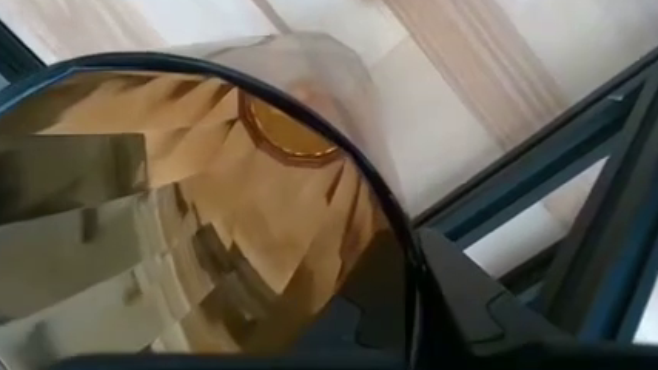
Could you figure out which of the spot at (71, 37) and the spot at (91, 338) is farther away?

the spot at (71, 37)

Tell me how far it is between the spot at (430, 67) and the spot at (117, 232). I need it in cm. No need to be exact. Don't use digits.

fifteen centimetres

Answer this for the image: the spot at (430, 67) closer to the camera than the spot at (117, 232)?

nope

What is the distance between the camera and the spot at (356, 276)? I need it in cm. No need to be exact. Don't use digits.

eight centimetres

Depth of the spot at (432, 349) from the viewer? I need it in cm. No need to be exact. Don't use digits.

eight centimetres

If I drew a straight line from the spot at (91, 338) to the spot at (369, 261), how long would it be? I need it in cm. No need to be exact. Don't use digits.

eight centimetres

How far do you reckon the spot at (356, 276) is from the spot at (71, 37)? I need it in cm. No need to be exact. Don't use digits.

twenty-two centimetres

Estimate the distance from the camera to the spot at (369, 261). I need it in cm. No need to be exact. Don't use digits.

nine centimetres

